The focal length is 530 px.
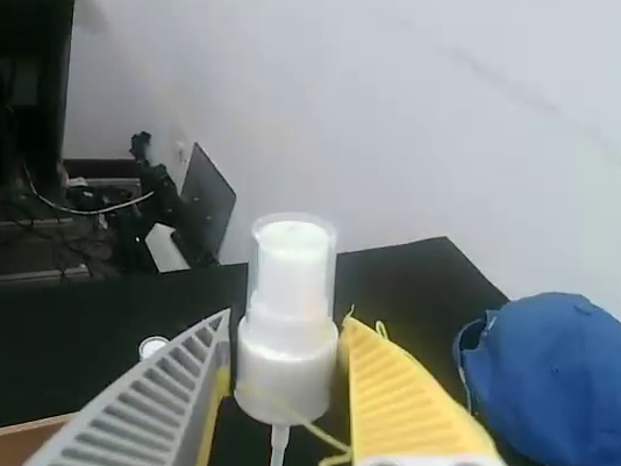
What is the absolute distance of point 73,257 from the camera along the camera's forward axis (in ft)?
5.33

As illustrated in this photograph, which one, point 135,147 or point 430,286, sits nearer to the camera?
point 430,286

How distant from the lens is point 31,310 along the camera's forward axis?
1.616 feet

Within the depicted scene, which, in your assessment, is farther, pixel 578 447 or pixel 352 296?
pixel 352 296

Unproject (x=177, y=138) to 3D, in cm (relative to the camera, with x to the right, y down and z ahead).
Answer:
(-40.1, -28.4, 157.5)

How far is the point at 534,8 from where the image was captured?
64.9cm

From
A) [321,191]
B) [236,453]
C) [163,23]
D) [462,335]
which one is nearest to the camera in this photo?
[236,453]

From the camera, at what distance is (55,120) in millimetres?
1831

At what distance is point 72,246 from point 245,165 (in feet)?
2.42

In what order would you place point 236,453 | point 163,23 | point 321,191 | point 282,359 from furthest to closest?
1. point 163,23
2. point 321,191
3. point 236,453
4. point 282,359

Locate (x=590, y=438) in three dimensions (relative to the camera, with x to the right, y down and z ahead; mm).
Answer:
(243, 179, 473)

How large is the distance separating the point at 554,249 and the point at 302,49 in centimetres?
61.2

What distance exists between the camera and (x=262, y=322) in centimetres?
11.7

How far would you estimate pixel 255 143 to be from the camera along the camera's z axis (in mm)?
1236

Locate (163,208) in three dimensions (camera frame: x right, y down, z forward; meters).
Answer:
(-0.480, -0.080, 1.709)

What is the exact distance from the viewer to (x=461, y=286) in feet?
2.36

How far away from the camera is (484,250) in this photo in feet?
2.49

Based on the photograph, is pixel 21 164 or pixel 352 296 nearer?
pixel 352 296

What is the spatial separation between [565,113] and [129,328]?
545 millimetres

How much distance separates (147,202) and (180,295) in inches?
49.77

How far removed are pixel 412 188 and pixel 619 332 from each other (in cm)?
40.0

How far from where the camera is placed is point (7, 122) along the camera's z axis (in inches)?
67.05

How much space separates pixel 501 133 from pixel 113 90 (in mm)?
1457
